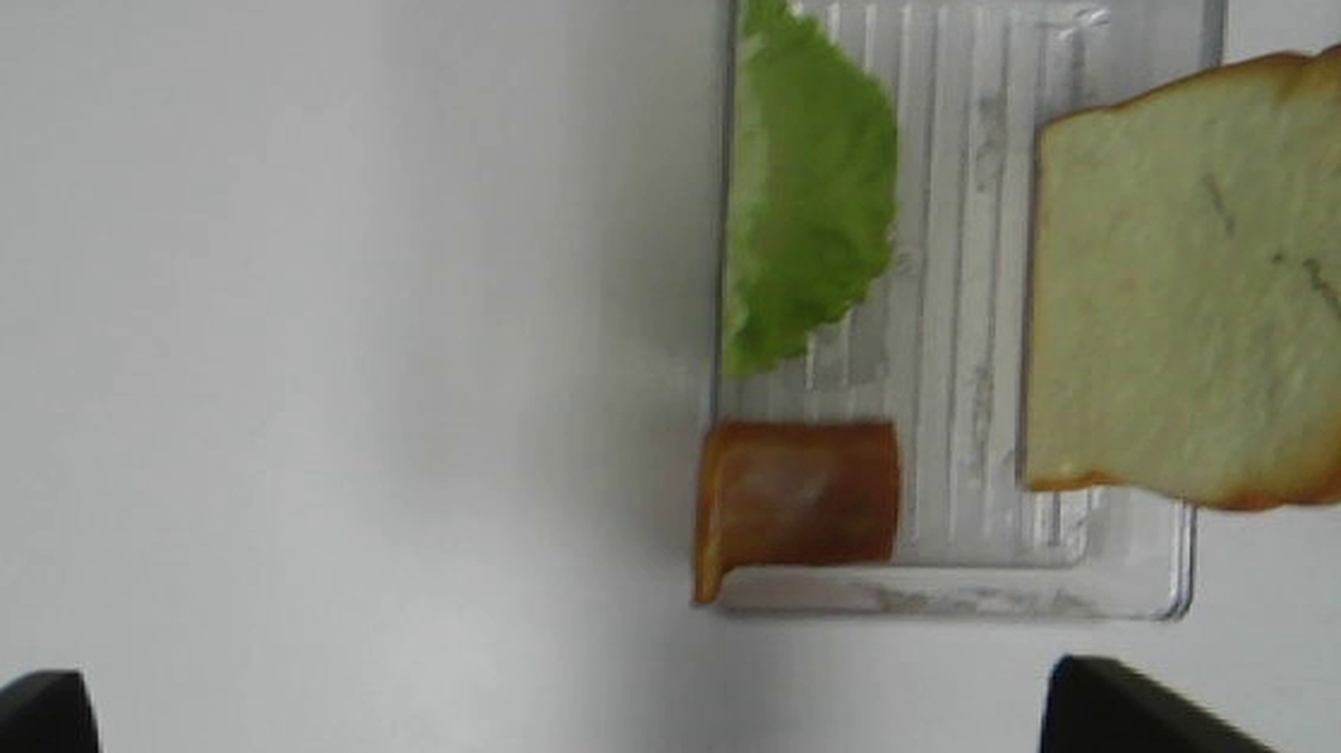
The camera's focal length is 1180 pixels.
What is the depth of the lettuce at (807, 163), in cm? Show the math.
Physical span ≈ 5.1 cm
Edges: (732, 160), (895, 168)
Apparent span = sqrt((895 - 732)^2 + (168 - 160)^2) = 163 px
Distance = focal length * physical span / apparent span = 1180 * 5.1 / 163 = 36.9 cm
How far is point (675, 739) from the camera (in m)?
0.370
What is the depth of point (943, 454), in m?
0.368
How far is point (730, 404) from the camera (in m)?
0.365
